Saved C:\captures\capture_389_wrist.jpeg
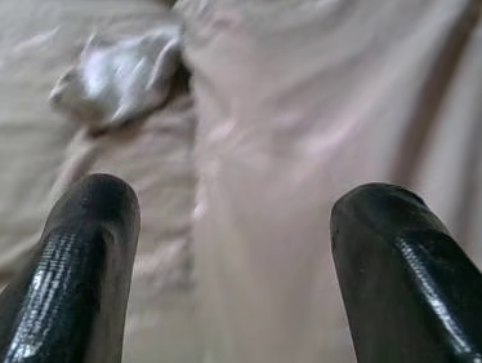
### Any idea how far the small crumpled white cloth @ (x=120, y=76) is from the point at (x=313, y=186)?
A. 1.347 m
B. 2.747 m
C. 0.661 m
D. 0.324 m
D.

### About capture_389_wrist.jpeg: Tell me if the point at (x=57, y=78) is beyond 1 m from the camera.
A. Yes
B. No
B.

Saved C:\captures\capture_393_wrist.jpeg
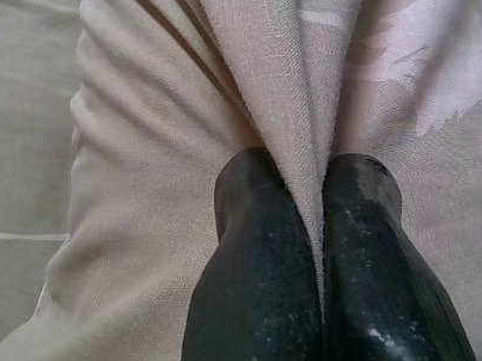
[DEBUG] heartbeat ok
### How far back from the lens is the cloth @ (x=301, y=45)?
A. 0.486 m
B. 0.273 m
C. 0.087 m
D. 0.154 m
C.

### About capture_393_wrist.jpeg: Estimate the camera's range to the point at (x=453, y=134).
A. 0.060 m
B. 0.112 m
B.

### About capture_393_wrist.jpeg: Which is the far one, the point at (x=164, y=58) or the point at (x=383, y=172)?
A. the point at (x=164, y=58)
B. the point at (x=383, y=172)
A.

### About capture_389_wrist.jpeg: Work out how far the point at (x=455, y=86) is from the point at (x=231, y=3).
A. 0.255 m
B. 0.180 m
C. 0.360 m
A.

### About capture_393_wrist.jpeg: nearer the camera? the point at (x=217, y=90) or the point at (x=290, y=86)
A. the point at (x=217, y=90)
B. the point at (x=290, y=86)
B.

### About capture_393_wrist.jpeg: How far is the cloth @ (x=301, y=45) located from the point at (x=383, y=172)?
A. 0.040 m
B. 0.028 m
B.

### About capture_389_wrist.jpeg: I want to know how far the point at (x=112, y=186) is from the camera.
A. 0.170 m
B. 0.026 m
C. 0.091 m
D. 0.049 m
C.

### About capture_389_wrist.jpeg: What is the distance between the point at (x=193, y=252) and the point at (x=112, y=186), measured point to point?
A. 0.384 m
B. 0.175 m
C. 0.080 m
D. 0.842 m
A.

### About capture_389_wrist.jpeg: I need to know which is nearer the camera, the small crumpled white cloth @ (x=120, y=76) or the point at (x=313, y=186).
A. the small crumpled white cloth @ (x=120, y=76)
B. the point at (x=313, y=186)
B.

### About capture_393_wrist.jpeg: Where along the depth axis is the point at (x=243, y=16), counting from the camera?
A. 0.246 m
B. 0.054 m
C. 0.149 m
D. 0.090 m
D.

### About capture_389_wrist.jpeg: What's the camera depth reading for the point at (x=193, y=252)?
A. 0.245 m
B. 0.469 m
B.

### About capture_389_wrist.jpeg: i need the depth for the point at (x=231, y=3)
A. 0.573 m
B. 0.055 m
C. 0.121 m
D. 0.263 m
A.

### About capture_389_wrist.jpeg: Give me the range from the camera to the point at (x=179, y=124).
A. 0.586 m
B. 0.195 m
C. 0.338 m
A.

